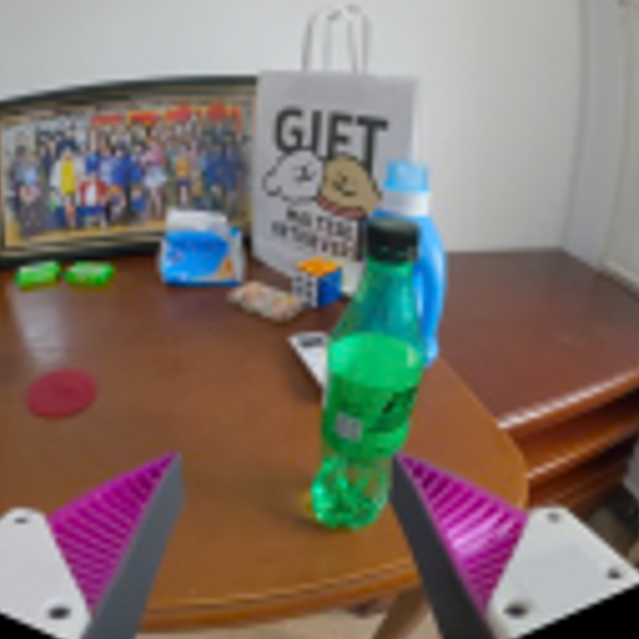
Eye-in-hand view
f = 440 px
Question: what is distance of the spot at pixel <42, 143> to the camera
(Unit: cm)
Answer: 69.6 cm.

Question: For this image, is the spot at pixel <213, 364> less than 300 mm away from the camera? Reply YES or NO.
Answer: NO.

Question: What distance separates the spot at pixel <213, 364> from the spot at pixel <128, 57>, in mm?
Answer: 661 mm.

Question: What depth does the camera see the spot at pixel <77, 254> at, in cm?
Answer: 78.1 cm.

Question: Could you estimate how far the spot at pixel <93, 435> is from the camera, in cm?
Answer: 40.0 cm.

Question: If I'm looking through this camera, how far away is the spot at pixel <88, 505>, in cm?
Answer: 10.6 cm.

